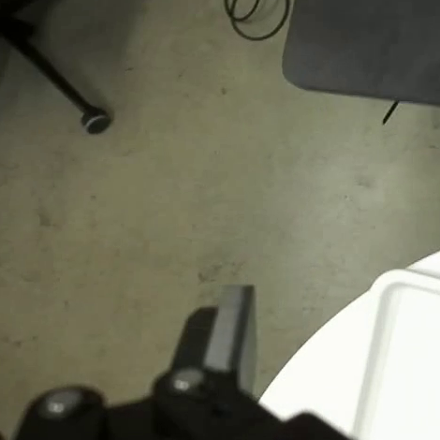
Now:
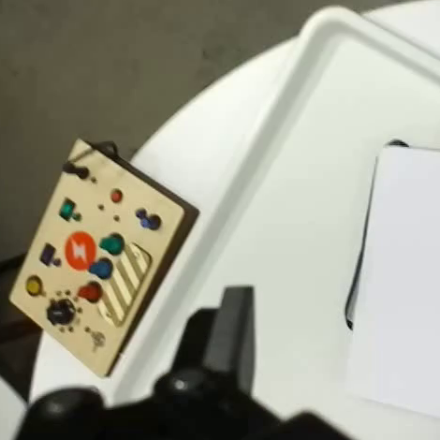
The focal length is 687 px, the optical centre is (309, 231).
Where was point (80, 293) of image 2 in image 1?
out of view
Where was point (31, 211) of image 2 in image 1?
out of view
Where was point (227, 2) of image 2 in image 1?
[207, 225]
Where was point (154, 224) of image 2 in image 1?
out of view
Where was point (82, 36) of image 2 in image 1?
[76, 291]
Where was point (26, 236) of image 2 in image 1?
out of view
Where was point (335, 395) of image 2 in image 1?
out of view
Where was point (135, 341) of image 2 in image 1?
out of view
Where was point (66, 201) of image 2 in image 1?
out of view
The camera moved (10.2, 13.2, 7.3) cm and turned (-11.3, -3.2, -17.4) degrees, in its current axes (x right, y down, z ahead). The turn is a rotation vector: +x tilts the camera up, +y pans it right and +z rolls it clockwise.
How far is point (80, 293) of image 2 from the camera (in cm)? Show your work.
In image 1: out of view, so can't triangulate
Depth ≈ 70.3 cm
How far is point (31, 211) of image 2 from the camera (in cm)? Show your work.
In image 1: out of view, so can't triangulate
Depth ≈ 189.8 cm
